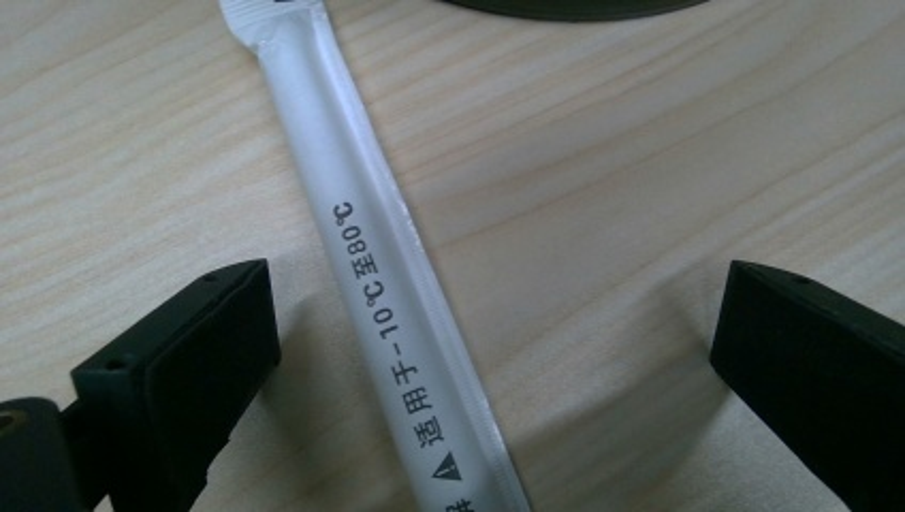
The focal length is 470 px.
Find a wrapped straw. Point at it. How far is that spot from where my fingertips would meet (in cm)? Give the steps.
Where the fingertips would meet: pixel (492, 286), depth ≈ 11.4 cm
Wrapped straw: pixel (400, 321), depth ≈ 9.2 cm
Forward = object depth − fingertip depth = 9.2 − 11.4 = -2.2 cm
Right of the fingertips ≈ -2.0 cm
Down from the fingertips ≈ 0.5 cm
Distance = √(forward² + right² + down²) = √((-2.2)² + (-2.0)² + 0.5²) = 3.0 cm
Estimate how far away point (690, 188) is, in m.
0.110
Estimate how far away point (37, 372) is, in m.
0.098
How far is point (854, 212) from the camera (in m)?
0.108
